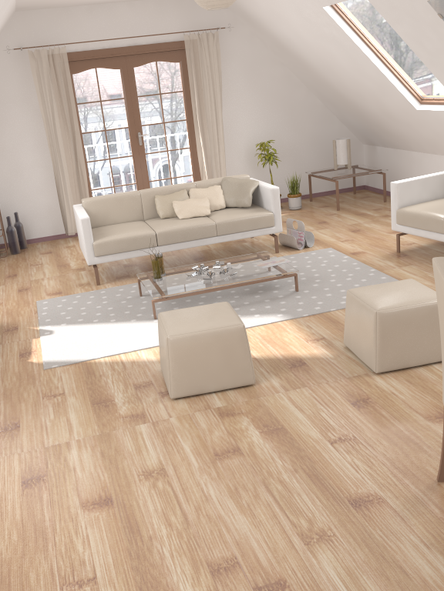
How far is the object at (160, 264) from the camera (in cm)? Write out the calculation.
Endpoints: (158, 254), (160, 277)
True size ≈ 19.2 cm
Size in the image = √((160 − 158)² + (277 − 254)²) = 23 px
Focal length ≈ 680 px
Depth = focal length × true size / size in the image = 680 × 19.2 / 23 = 567.7 cm
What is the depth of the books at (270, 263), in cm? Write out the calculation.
Endpoints: (257, 266), (286, 258)
True size ≈ 24.3 cm
Size in the image = √((286 − 257)² + (266 − 258)²) = 30 px
Depth = focal length × true size / size in the image = 680 × 24.3 / 30 = 550.8 cm
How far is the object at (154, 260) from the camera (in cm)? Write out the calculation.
Endpoints: (150, 242), (162, 277)
True size ≈ 29.0 cm
Size in the image = √((162 − 150)² + (277 − 242)²) = 37 px
Depth = focal length × true size / size in the image = 680 × 29.0 / 37 = 533.0 cm
